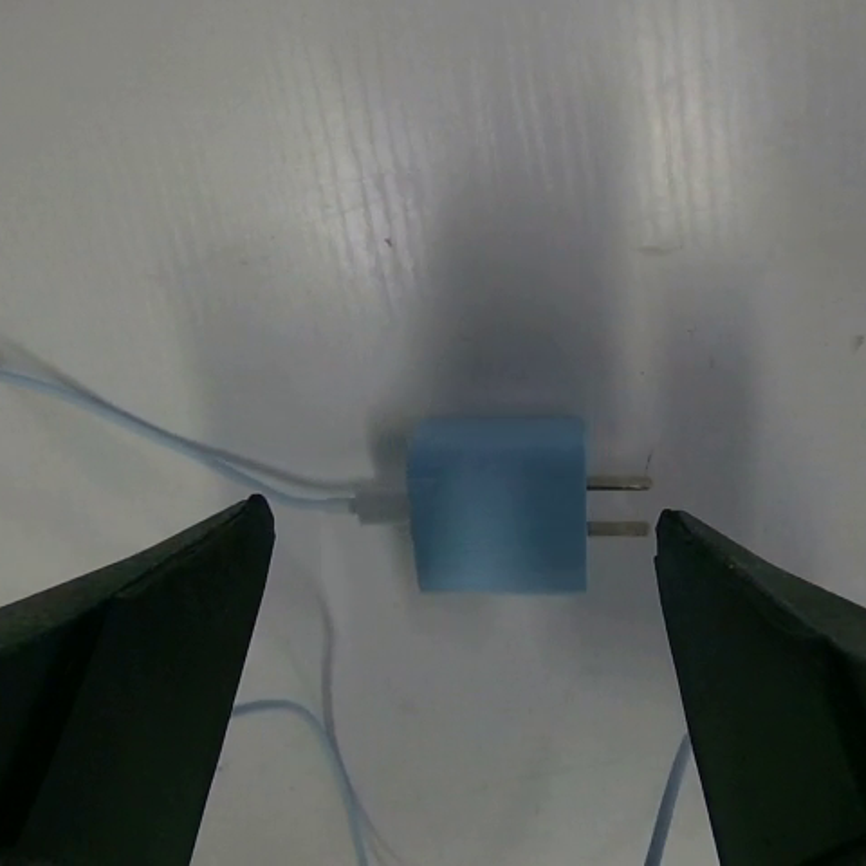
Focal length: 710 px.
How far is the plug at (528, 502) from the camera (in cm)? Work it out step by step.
Real size ≈ 4.2 cm
Endpoints: (528, 419), (528, 592)
Size in the image = 592 - 419 = 173 px
Distance from the camera = focal length · real size / size in the image = 710 · 4.2 / 173 = 17.2 cm
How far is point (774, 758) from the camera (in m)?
0.087
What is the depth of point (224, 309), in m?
0.180
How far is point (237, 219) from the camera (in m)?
0.171
